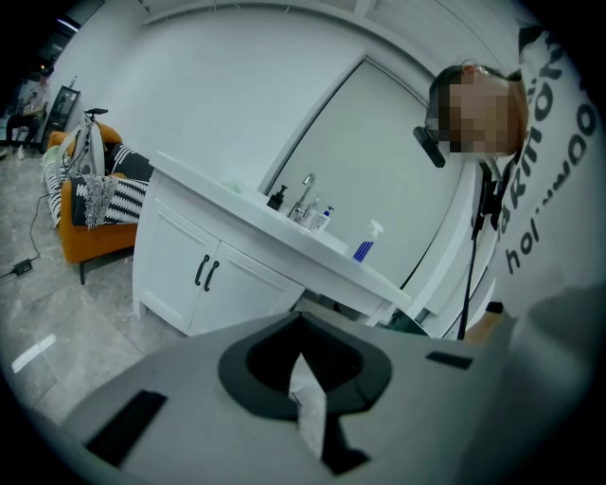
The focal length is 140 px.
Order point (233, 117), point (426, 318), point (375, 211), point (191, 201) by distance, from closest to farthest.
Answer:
point (191, 201)
point (233, 117)
point (375, 211)
point (426, 318)

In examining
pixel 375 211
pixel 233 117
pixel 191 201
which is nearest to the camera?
pixel 191 201

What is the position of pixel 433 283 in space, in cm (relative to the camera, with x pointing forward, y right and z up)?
(102.9, 122.2, -38.7)

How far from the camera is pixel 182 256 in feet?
1.264

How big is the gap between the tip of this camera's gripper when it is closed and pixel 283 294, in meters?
0.346

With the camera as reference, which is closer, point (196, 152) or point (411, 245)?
point (196, 152)

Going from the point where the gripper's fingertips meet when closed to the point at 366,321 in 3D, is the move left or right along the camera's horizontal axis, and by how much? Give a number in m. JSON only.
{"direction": "right", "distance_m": 0.240}

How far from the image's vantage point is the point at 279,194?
2.415 ft

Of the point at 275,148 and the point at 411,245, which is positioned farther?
the point at 411,245

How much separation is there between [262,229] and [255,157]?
0.639 metres

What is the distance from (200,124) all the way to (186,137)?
0.441 feet

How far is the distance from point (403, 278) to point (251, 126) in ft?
5.807

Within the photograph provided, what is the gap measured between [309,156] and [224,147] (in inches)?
22.30

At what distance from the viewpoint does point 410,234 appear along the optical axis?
1.110 metres

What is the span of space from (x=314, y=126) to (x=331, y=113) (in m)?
0.190

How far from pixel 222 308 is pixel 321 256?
382 mm

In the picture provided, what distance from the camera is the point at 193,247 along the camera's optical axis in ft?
1.253

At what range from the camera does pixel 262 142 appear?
0.731 meters

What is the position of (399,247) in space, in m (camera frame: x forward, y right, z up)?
(1.133, 0.865, -0.048)

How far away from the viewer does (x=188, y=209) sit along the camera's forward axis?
0.354 meters

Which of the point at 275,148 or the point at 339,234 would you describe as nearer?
the point at 275,148

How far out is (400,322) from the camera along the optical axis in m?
0.768

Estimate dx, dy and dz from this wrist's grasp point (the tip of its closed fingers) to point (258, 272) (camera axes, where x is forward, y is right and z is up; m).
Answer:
(0.300, -0.139, -0.036)

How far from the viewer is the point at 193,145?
0.700 m

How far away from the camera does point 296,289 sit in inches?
16.90

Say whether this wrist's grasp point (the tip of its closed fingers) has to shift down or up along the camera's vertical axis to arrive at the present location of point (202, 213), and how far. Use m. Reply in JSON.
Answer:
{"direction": "up", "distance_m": 0.136}

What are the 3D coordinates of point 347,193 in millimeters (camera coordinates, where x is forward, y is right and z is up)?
(1004, 340, 362)
